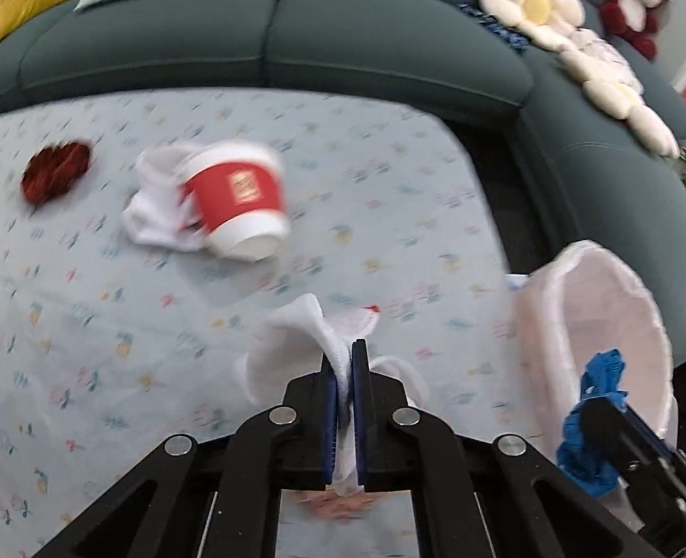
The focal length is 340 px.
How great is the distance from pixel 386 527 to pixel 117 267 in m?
0.278

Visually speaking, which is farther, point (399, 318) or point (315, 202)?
point (315, 202)

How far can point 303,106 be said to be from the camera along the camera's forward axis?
13.96 inches

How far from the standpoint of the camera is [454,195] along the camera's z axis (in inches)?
13.08

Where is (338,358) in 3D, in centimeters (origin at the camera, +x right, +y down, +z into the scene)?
(-0.2, 2.6, 11.1)

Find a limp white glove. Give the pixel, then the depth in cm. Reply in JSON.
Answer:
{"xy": [288, 344], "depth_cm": 12.9}

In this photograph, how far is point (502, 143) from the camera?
105.4cm

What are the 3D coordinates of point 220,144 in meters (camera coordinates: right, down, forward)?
(-0.094, -0.103, 0.236)

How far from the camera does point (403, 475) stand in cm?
7.0

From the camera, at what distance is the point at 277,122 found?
1.094 ft

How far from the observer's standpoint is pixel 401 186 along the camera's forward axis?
1.056 feet

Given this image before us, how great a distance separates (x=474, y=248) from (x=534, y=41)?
1094 millimetres

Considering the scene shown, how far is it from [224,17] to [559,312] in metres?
0.817

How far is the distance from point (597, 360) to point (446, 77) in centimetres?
77.7

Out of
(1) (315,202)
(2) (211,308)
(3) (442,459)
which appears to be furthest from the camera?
(1) (315,202)

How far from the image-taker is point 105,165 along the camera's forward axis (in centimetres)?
26.9

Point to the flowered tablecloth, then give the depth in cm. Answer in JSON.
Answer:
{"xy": [67, 344], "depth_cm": 19.4}

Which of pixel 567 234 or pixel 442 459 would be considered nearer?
pixel 442 459

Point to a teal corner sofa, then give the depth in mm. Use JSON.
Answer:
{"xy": [399, 45], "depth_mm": 634}

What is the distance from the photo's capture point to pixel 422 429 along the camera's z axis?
78 millimetres

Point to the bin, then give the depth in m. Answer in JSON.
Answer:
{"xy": [620, 299], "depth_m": 0.334}
